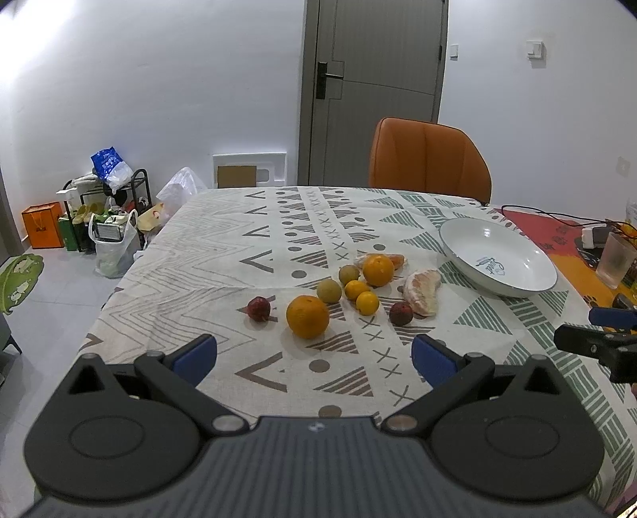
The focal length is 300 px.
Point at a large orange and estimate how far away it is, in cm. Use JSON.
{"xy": [308, 313], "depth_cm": 27.0}
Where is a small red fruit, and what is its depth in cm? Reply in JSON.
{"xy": [257, 306], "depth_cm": 29.2}
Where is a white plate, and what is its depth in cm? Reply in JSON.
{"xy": [492, 254], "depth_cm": 43.9}
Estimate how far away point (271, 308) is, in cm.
31.8
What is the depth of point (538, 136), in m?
0.875
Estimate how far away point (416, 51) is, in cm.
141.9
